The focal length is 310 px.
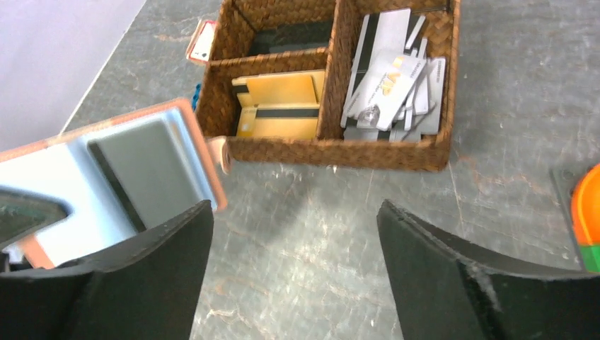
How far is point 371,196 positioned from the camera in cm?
32.0

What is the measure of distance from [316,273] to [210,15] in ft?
1.410

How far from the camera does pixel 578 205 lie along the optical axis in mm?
230

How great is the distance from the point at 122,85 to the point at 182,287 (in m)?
0.552

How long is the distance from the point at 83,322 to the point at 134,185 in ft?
0.648

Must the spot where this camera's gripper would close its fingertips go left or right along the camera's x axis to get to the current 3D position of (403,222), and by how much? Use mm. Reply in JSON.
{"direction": "right", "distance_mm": 41}

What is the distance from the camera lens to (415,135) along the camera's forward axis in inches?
12.14

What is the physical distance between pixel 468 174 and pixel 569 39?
155mm

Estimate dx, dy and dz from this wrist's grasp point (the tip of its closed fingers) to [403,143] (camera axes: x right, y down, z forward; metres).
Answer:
(0.085, -0.039, 0.093)

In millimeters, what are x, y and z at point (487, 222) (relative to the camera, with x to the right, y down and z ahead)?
(170, 46, 273)

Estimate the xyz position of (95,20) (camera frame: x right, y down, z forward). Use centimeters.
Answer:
(-40.0, -29.8, 59.8)

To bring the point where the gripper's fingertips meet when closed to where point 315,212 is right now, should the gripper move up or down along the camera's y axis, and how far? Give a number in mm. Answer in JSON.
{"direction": "down", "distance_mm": 29}

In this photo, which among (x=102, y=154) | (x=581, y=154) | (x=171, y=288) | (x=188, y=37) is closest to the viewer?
(x=171, y=288)

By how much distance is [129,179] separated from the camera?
23.4cm

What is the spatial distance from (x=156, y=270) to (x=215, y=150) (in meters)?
0.176

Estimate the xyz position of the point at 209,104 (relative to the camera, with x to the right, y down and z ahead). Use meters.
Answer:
(-0.105, -0.078, 0.360)

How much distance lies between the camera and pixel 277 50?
39.5cm

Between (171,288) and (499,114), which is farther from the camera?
(499,114)

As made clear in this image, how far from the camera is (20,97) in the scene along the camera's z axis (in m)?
0.573

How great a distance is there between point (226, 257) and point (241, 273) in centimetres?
2.9

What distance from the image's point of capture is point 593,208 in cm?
22.7

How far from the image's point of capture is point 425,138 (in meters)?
0.308

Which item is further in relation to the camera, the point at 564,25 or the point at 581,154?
the point at 564,25

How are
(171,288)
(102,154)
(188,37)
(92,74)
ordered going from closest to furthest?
(171,288)
(102,154)
(188,37)
(92,74)

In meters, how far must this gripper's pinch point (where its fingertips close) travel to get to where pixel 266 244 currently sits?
0.220

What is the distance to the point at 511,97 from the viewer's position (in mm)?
290

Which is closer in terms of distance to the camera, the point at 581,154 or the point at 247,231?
the point at 581,154
